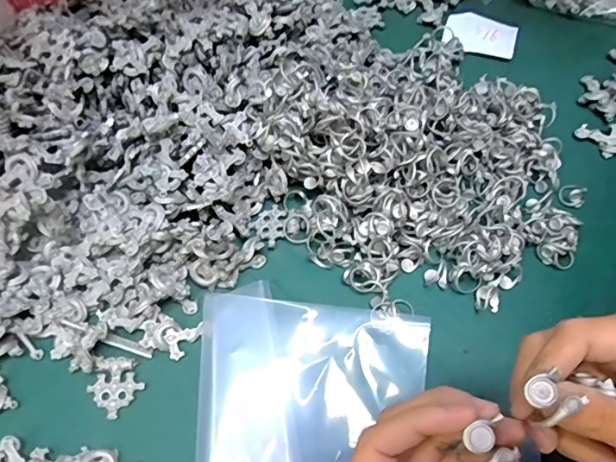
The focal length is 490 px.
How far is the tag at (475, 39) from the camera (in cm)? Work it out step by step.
Edges: (445, 25), (514, 47)
True span ≈ 7.7 cm
Span in pixels = √((514 - 445)² + (47 - 25)²) = 72 px
Distance from the camera = focal length · true span / span in pixels = 490 · 7.7 / 72 = 52.4 cm
